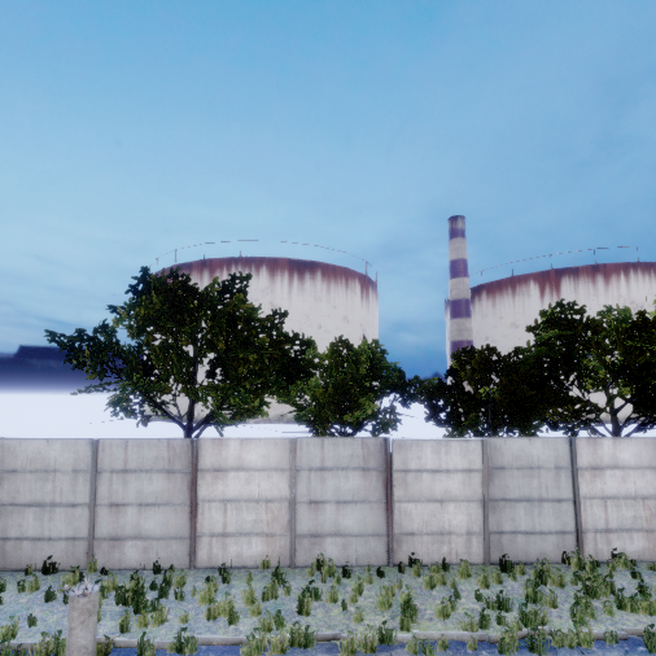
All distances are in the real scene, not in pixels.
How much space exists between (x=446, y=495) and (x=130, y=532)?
9.38m

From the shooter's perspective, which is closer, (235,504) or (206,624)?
(206,624)

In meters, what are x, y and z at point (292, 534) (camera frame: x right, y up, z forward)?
(-1.09, -6.13, 11.87)

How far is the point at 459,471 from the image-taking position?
12643 mm

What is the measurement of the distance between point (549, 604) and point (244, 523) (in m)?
7.97

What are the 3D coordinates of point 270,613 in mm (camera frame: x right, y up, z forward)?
(-1259, -6158, 8524)

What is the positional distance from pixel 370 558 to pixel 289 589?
9.60ft

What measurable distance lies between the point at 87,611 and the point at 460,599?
8.43 meters

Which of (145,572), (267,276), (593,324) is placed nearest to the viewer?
(145,572)

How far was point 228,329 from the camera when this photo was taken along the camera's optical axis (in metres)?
12.9

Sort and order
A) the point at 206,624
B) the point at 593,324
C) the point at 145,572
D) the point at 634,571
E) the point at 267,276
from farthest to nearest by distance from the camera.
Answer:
1. the point at 267,276
2. the point at 593,324
3. the point at 634,571
4. the point at 145,572
5. the point at 206,624

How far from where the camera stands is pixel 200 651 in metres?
7.68

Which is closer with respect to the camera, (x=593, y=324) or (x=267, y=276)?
(x=593, y=324)

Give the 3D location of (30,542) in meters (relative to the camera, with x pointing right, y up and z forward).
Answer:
(-8.55, -6.18, 10.96)

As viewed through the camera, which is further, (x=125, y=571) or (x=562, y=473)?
(x=562, y=473)

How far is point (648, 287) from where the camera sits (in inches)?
3325

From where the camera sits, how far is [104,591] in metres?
9.52

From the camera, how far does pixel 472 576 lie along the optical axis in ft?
38.2

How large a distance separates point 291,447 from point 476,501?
19.0 ft

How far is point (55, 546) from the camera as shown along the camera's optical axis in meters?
11.0

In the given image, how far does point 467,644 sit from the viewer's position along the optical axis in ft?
26.9

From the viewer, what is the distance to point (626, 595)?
35.5 feet

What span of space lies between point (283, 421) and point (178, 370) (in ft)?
205
